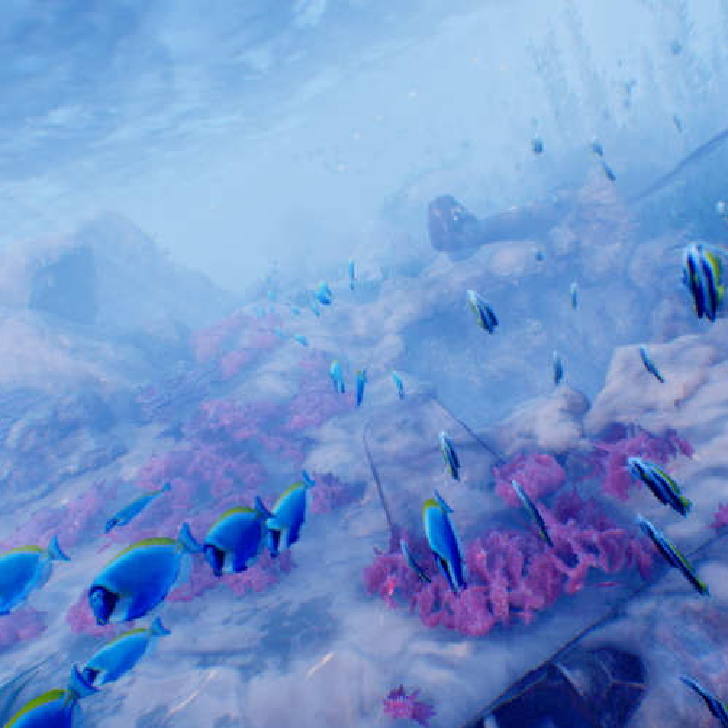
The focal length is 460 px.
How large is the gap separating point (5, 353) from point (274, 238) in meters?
30.0

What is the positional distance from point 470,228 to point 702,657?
14326 millimetres

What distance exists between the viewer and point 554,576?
222 inches

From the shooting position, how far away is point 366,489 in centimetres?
1043

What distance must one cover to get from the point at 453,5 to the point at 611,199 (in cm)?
2631

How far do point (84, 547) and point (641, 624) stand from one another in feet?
34.8

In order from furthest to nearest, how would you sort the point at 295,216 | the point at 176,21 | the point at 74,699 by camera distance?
1. the point at 295,216
2. the point at 176,21
3. the point at 74,699

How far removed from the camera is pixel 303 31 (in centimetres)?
2338

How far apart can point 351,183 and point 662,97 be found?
34.1 meters

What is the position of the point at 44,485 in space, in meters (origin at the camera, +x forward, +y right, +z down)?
(12.48, -8.08, 3.08)

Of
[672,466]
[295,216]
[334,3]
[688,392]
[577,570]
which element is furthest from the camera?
[295,216]

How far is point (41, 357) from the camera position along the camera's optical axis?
15.6 meters

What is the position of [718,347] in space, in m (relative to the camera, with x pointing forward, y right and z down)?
(7.43, 6.01, -0.28)

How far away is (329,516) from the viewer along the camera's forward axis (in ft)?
32.8

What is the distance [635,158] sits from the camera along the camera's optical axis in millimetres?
19668

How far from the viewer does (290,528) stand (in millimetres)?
3485

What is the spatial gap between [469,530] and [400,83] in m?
59.0

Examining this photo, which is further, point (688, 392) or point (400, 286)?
point (400, 286)

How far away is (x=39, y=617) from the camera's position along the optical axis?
8378 mm

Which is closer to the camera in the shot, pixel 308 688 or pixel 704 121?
pixel 308 688

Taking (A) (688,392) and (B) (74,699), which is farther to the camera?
(A) (688,392)

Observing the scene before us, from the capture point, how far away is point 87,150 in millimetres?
25567

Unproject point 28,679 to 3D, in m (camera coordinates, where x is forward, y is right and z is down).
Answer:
(6.31, -4.27, 4.04)
